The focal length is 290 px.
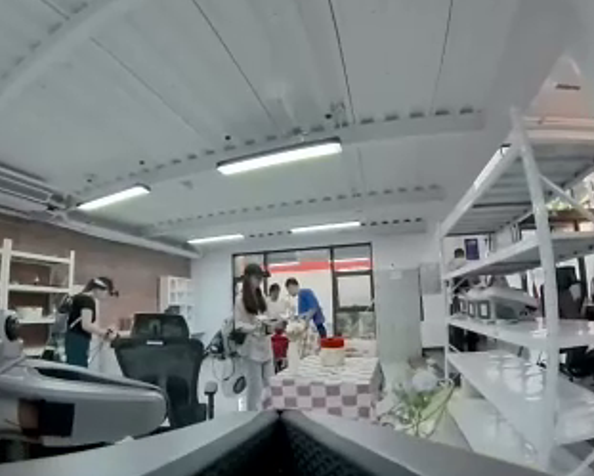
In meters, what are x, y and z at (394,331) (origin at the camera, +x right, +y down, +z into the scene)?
(1.945, 1.827, 5.387)

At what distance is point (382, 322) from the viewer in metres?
5.488

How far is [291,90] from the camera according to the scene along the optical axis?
2248 millimetres

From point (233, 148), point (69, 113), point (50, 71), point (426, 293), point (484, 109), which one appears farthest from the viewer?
point (426, 293)

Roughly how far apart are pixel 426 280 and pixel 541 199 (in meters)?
4.843

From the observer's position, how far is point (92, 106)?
207.3cm

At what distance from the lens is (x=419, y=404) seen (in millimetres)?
694

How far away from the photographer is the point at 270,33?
1.689 metres

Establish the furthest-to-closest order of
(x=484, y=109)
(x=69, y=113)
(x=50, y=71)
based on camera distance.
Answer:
(x=484, y=109), (x=69, y=113), (x=50, y=71)

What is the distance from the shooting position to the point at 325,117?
2.624 meters

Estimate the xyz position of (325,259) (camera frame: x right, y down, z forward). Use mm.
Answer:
(527, 384, 5261)

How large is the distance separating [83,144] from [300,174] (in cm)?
260.9

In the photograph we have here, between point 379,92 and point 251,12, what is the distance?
4.022 feet

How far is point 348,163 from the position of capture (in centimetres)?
352.5

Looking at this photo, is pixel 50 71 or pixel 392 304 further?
pixel 392 304

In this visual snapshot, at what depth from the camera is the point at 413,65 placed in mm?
1970

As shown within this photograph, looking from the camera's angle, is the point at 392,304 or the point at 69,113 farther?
the point at 392,304

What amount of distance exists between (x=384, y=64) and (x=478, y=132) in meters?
1.340

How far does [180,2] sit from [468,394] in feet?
13.170

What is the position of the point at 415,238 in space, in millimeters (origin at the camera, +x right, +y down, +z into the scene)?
(2320, -21, 5471)

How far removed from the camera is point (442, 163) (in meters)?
3.502

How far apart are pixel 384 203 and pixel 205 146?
2.839 meters
